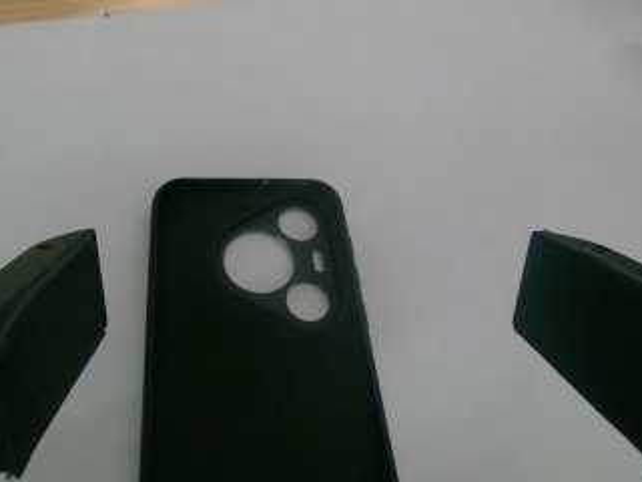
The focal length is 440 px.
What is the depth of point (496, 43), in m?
0.29
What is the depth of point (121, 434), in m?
0.14
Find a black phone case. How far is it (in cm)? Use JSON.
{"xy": [263, 410], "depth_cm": 14.9}
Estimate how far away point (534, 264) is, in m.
0.09
